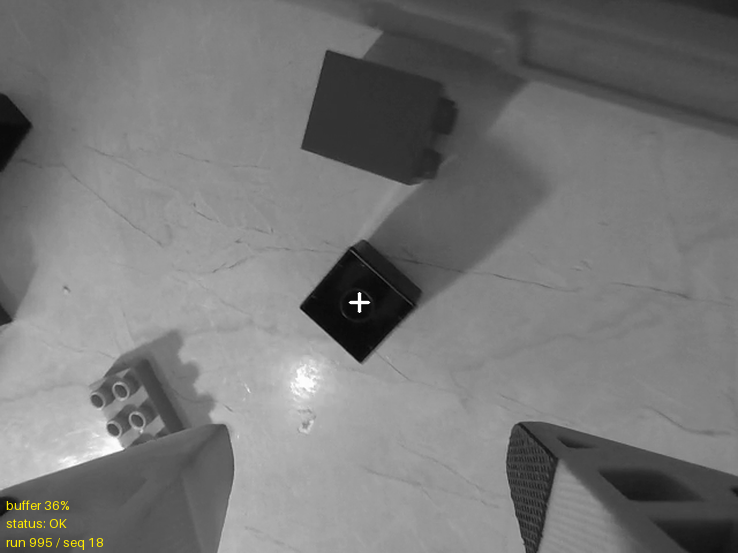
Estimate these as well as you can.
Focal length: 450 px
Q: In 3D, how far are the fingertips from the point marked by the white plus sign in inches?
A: Distance is 3.0 inches.
